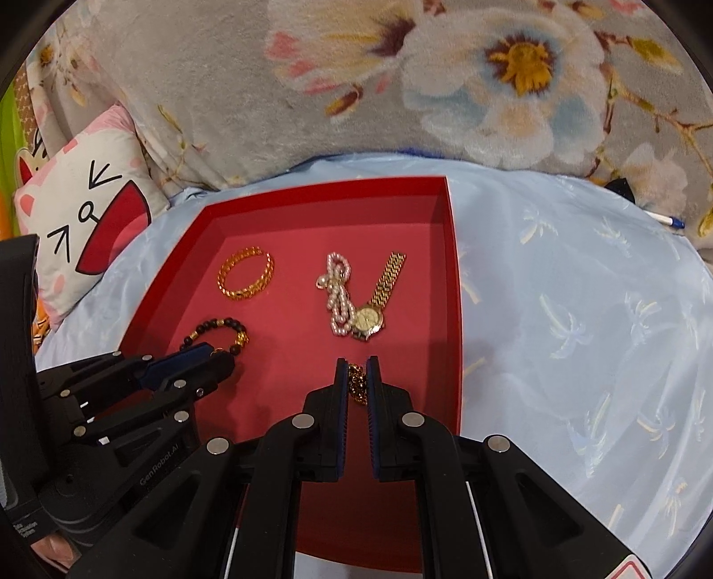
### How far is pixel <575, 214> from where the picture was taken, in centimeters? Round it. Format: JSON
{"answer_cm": 19}

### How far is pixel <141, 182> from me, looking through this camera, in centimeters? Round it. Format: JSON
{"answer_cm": 36}

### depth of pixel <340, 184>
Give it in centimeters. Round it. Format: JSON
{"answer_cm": 21}

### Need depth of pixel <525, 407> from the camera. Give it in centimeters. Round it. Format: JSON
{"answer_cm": 13}

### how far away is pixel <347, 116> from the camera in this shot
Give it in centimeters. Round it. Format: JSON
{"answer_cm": 27}

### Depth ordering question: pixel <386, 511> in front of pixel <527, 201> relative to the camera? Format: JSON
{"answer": true}

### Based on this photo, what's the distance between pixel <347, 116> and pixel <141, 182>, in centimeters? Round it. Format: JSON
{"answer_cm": 40}

